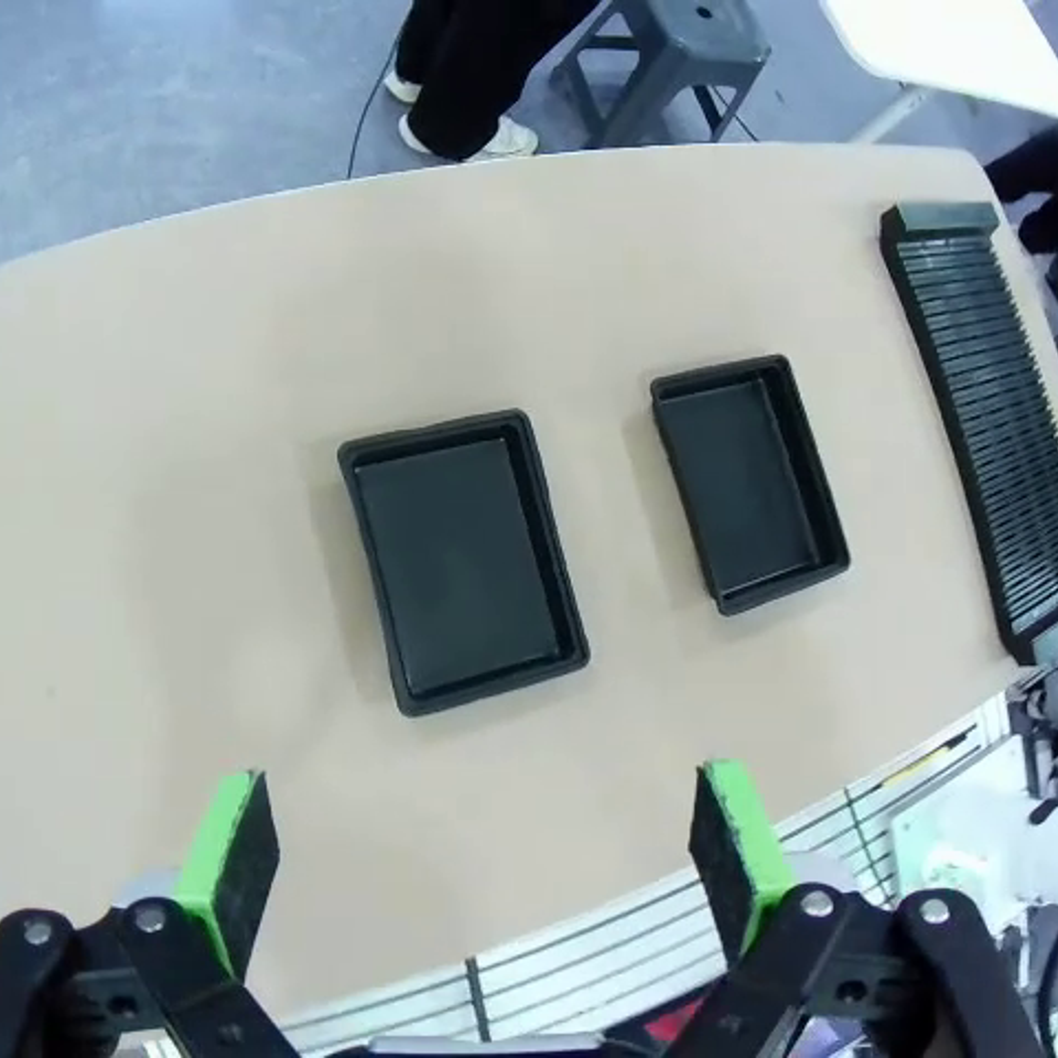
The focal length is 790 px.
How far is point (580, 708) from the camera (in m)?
0.577
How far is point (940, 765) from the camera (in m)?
0.816
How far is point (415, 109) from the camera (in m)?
1.459
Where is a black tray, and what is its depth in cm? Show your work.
Pixel: (479, 618)
Opposite edges: (431, 428), (497, 693)
Span in the image = √((497 - 431)² + (693 - 428)²) = 273 px
True span ≈ 18.8 cm
Distance from the camera = focal length × true span / span in the image = 790 × 18.8 / 273 = 54.4 cm
